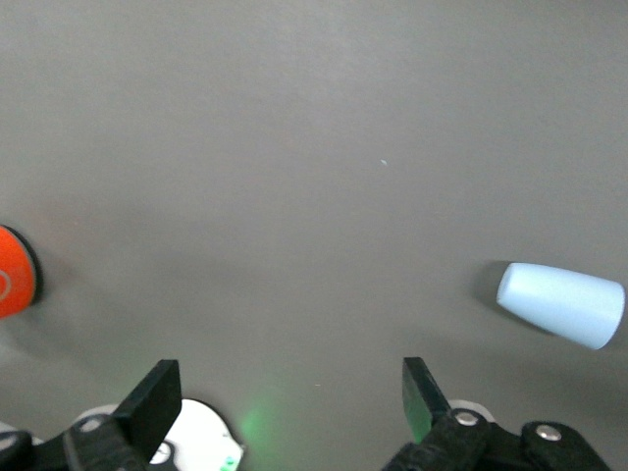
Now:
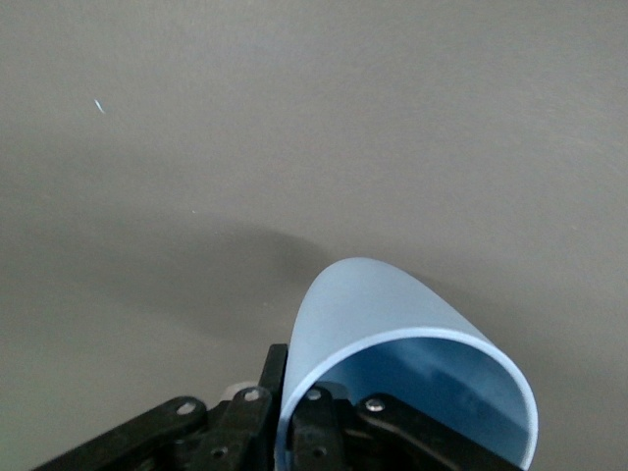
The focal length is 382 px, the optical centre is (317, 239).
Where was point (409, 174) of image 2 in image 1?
[570, 176]
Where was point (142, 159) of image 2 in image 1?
[407, 190]
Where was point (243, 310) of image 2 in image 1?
[469, 270]
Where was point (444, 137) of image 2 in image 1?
[591, 152]
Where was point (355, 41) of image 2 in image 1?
[527, 109]
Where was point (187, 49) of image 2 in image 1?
[431, 130]
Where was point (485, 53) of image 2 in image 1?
[613, 99]
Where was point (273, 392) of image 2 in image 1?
on the gripper
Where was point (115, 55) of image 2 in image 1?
[392, 140]
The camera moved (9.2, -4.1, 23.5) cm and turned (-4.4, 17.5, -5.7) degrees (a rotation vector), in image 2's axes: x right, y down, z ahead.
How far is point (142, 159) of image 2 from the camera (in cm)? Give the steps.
Same point in image 1: (407, 190)
Lens distortion: small
Corrected for the turn = (407, 190) rotated by (4.4, -17.5, 5.7) degrees = (295, 165)
Parallax in x = 295 - 142 = 153 px
Pixels from centre = 295 - 317 = -22 px
Depth = (focal length · move right - pixels from centre · move ahead) / parallax = (382 · 9.2 - (-22) · 23.5) / 153 = (3514.4 - (-517)) / 153 = 4031.4 / 153 = 26.3 cm
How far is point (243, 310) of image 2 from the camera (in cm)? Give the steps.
Same point in image 1: (469, 270)
Lens distortion: small
Corrected for the turn = (469, 270) rotated by (4.4, -17.5, 5.7) degrees = (343, 248)
Parallax in x = 343 - 243 = 100 px
Pixels from centre = 343 - 317 = 26 px
Depth = (focal length · move right - pixels from centre · move ahead) / parallax = (382 · 9.2 - 26 · 23.5) / 100 = (3514.4 - 611) / 100 = 2903.4 / 100 = 29.0 cm
